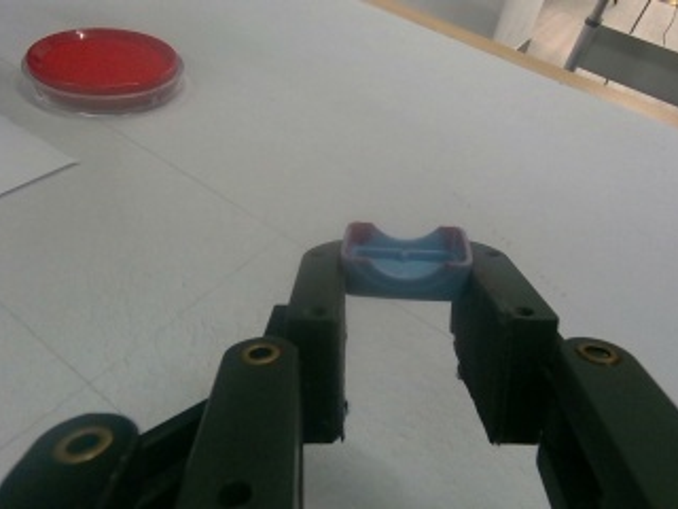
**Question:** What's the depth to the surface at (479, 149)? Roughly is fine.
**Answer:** ~11 inches.

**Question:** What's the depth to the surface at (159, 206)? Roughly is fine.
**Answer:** ~8 inches.

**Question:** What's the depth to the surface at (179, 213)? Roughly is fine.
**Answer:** ~8 inches.

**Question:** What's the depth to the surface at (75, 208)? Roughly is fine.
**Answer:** ~8 inches.

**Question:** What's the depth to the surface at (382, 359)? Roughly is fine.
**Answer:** ~6 inches.

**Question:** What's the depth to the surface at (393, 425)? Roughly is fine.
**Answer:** ~6 inches.

